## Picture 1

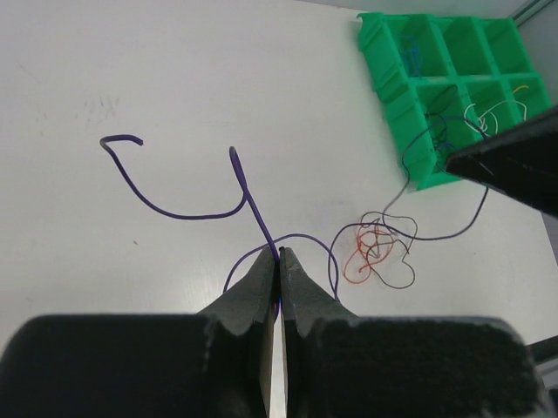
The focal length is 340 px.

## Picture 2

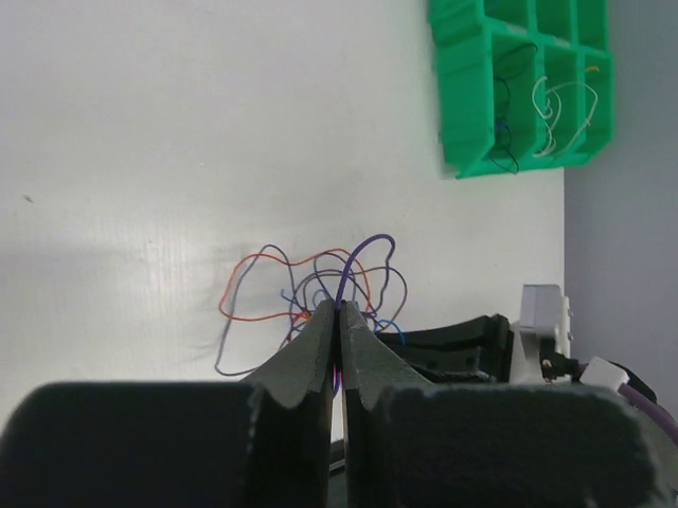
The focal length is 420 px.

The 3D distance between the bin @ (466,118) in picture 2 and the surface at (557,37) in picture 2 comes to 256 mm.
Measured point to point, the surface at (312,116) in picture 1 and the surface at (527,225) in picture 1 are 514 mm apart.
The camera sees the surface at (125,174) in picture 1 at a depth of 455 mm.
